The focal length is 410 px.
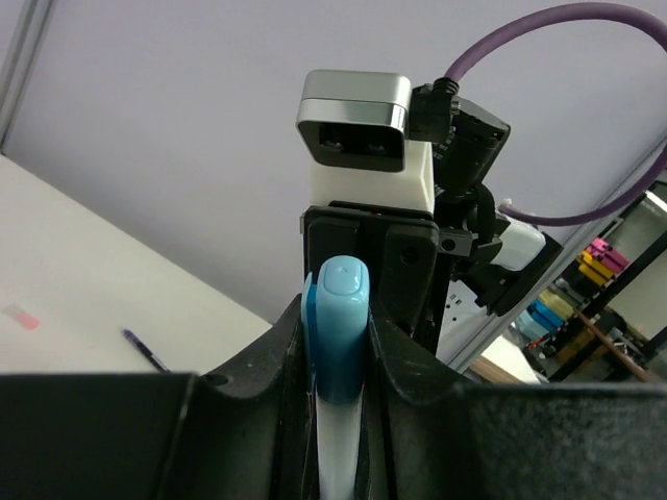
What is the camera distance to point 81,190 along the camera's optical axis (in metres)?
0.818

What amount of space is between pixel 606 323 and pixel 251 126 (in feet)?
13.584

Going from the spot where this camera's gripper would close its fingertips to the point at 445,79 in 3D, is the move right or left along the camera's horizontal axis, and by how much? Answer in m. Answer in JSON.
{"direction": "right", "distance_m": 0.044}

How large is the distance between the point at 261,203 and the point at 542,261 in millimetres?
517

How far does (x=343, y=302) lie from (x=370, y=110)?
78 millimetres

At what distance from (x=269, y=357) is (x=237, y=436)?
0.039m

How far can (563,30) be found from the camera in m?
0.655

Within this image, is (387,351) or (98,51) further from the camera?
(98,51)

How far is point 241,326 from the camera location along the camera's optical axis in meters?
0.750

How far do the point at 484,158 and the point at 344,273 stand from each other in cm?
15.6

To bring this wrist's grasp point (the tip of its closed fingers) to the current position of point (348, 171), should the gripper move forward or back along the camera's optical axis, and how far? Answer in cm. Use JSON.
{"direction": "forward", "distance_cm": 3.5}

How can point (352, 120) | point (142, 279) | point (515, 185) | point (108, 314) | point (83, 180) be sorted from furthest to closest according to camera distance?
point (83, 180) → point (515, 185) → point (142, 279) → point (108, 314) → point (352, 120)

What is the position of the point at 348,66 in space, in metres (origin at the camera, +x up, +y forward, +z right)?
(0.321, 0.704, 0.016)

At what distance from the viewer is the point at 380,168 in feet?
0.583

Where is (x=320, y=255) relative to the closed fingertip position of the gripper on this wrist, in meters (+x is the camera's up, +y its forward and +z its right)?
(0.017, 0.030, -0.007)

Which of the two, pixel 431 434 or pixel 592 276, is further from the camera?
pixel 592 276

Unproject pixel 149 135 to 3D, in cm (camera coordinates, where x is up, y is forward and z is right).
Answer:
(22.1, 77.2, -36.2)

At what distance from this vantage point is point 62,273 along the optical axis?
599 mm

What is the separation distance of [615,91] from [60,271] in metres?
0.930

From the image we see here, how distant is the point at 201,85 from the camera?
2.412 ft

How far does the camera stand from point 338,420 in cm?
12.9

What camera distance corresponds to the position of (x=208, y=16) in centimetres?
69.5

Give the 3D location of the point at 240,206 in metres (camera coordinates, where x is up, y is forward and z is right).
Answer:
(0.089, 0.807, -0.196)

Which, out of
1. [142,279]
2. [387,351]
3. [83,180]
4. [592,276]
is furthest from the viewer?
[592,276]

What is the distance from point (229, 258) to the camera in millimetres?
845

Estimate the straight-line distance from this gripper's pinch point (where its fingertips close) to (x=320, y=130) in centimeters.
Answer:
6.6
